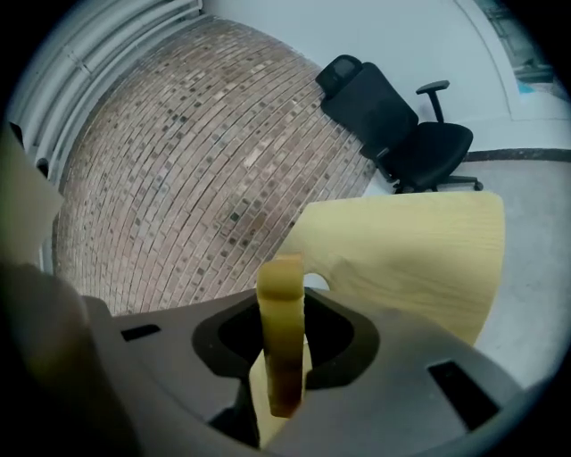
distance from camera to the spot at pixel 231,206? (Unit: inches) 28.4 in.
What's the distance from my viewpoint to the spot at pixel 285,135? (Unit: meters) 0.748 m.
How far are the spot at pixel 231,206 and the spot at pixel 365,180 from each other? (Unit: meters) 1.006 m.
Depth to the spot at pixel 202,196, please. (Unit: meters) 0.666 m.
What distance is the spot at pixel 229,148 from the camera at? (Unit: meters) 0.670 m.
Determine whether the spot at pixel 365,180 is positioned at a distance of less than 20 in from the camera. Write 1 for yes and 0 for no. 0
